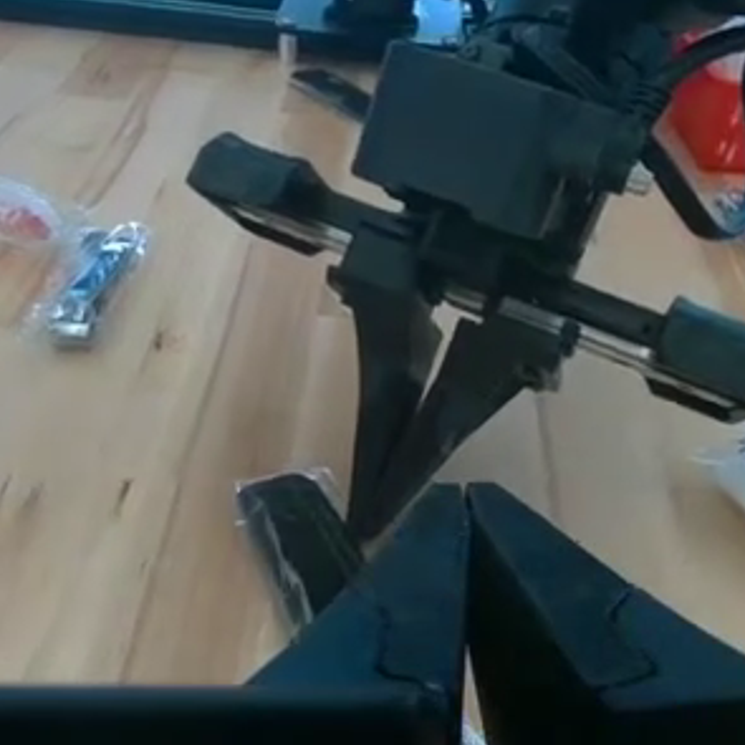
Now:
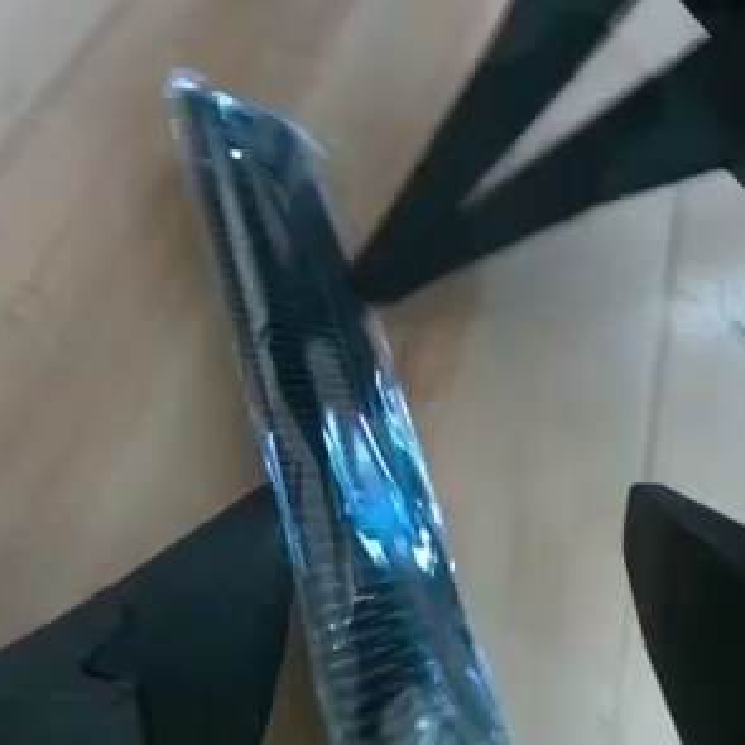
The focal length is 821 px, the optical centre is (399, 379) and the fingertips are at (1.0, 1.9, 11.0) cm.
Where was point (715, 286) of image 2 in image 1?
[584, 457]
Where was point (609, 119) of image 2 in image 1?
[435, 391]
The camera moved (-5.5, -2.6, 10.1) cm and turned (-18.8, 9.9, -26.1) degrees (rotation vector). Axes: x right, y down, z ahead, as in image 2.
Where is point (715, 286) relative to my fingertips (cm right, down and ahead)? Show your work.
Same point in image 1: (584, 457)
Lens distortion: small
Corrected for the turn = (584, 457) rotated by (18.8, -9.9, 26.1) degrees = (452, 236)
Shift in x = 452 - 715 = -263 px
Pixels from centre = 452 - 399 = 53 px
Depth = (focal length * move right - pixels from centre * move ahead) / shift = (821 * (-5.5) - 53 * 10.1) / (-263) = (-4515.5 - 535.3) / (-263) = -5050.8 / (-263) = 19.2 cm
Right of the camera = (x - centre x) * depth / focal length = (715 - 399) * 19.2 / 821 = 7.4 cm
Down from the camera = (y - centre y) * depth / focal length = (286 - 379) * 19.2 / 821 = -2.2 cm
Offset = (right, down, depth) - fingertips = (7.4, -2.2, 19.2) - (1.0, 1.9, 11.0) = (6.4, -4.1, 8.2) cm
Between the fingers? no
